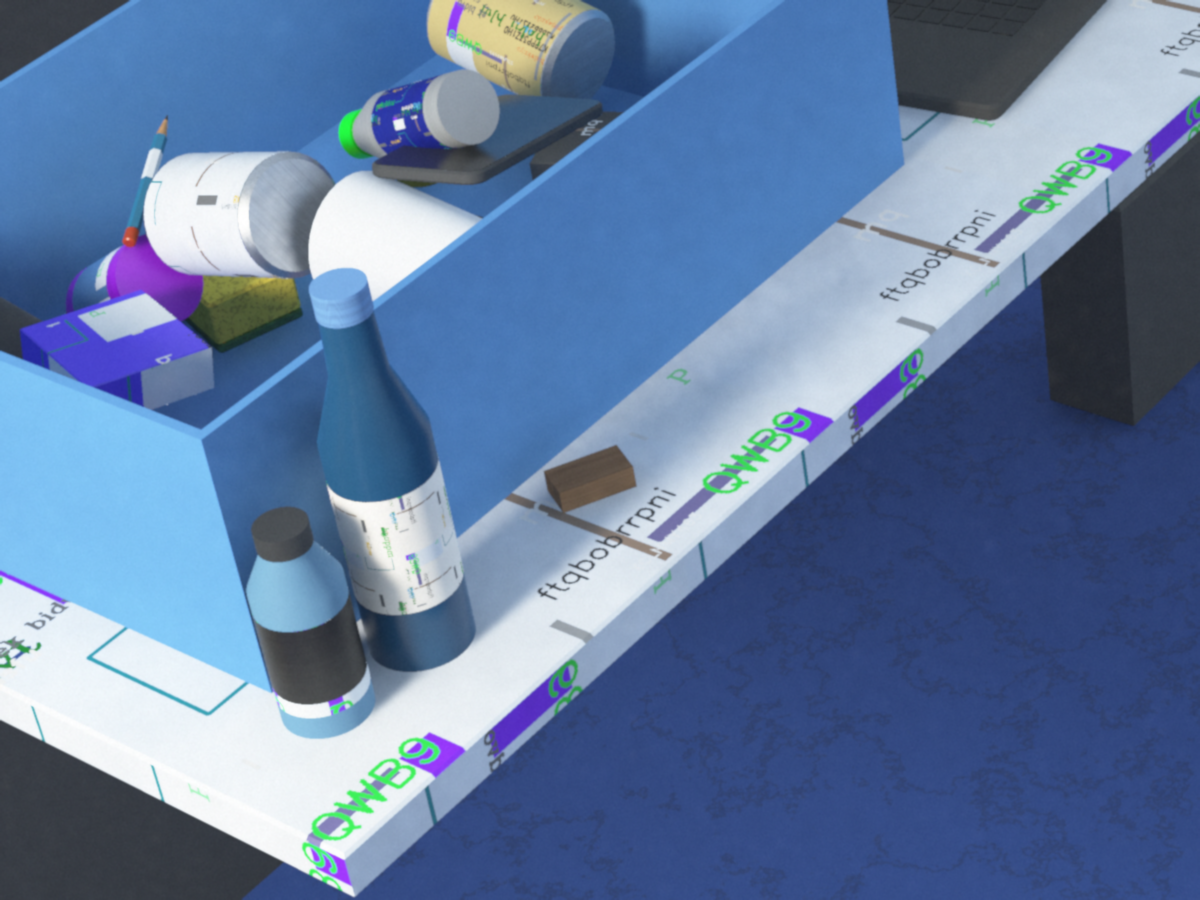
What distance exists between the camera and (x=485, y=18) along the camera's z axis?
2048 mm

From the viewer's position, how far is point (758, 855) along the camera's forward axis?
2.793 meters

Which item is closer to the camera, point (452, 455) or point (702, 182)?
point (452, 455)

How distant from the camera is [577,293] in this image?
1.785m

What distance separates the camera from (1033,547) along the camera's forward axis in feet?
10.142

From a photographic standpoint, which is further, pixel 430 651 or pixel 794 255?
pixel 794 255

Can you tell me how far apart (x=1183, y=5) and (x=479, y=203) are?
19.99 inches

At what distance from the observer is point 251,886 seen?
9.366ft

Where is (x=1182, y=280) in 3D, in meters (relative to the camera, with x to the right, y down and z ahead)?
(0.604, -0.176, 3.215)

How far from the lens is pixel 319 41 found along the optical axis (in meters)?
2.134

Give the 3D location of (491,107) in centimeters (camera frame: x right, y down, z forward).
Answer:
(-6.4, -20.2, 182.9)

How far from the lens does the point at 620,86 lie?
214.7 cm

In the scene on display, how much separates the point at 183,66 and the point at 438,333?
43.3cm

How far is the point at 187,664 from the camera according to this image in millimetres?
1705

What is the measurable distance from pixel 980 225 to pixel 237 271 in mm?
468

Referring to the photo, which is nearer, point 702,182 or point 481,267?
point 481,267

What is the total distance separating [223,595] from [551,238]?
28.2 centimetres
